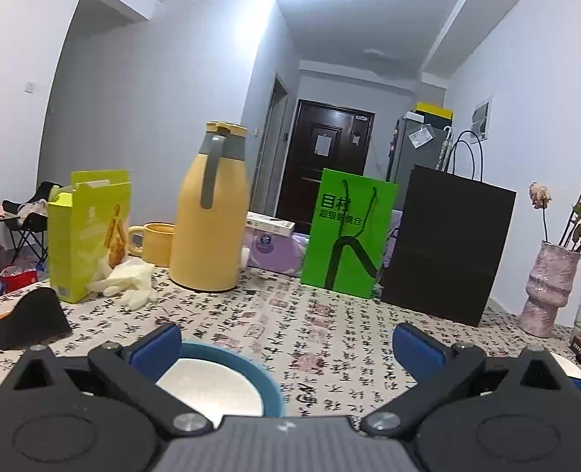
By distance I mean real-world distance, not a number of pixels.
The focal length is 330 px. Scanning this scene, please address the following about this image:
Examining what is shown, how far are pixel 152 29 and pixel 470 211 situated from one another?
3.61m

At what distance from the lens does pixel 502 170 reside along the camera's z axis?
5.852ft

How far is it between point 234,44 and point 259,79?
449 mm

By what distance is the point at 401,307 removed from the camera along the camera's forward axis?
0.74 metres

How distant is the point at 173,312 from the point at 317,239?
1.256 ft

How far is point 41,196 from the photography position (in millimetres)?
2012

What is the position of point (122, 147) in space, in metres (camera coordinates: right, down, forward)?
(-1.746, -0.927, 3.046)

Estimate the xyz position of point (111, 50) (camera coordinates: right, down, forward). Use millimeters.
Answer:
(-2017, -2120, 2918)

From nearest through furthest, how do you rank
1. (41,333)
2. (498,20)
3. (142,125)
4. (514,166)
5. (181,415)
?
(181,415), (41,333), (514,166), (498,20), (142,125)

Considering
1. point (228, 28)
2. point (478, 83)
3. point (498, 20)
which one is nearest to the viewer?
point (498, 20)

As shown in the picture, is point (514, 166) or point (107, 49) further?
point (107, 49)

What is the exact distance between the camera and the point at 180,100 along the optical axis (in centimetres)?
290.5

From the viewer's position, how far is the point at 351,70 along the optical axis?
4493mm

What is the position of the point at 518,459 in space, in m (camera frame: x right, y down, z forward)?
(0.042, 0.040, 0.039)

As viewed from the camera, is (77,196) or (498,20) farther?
(498,20)

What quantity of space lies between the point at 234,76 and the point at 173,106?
2.191ft

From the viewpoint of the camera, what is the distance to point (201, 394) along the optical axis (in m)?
0.25

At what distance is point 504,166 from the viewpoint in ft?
5.76

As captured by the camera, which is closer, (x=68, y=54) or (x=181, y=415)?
(x=181, y=415)

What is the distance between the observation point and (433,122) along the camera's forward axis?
308.4 cm

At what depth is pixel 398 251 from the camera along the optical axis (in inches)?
28.78

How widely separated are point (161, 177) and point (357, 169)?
9.868 ft

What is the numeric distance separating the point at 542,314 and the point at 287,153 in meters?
4.72
